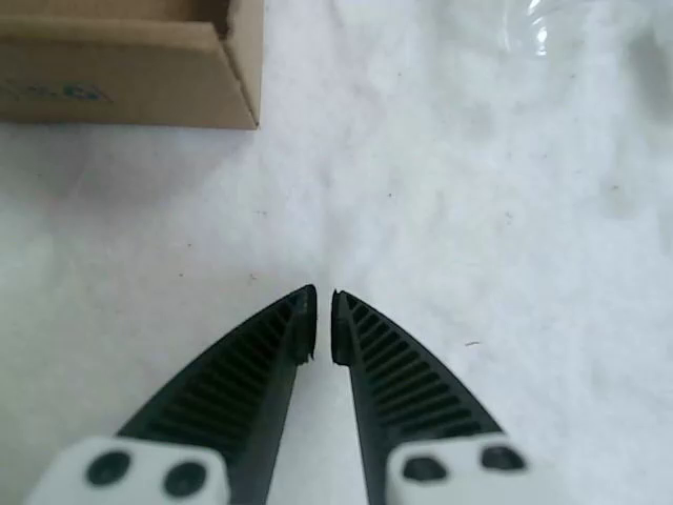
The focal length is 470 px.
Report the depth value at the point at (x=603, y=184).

around 0.16 m

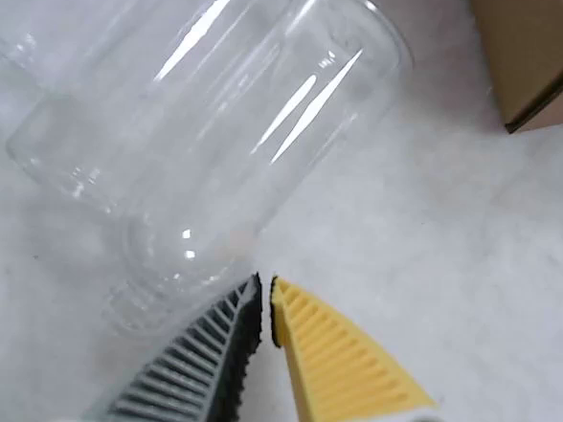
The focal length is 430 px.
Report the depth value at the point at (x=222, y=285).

around 0.16 m

